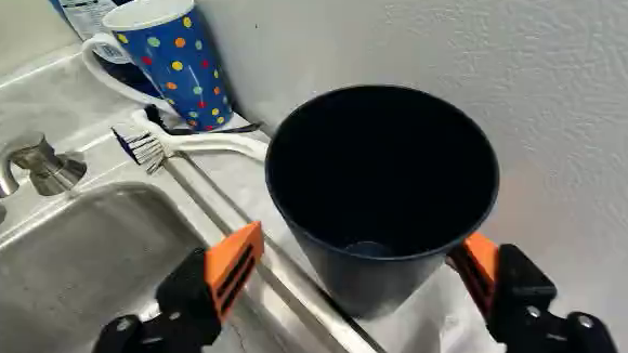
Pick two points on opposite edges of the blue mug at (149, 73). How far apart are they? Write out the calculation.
True span ≈ 12.5 cm
Edges: (112, 88), (211, 49)
Span in pixels = sqrt((211 - 112)^2 + (88 - 49)^2) = 106 px
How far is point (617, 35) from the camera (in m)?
0.084
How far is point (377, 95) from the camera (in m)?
0.132
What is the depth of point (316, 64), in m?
0.204
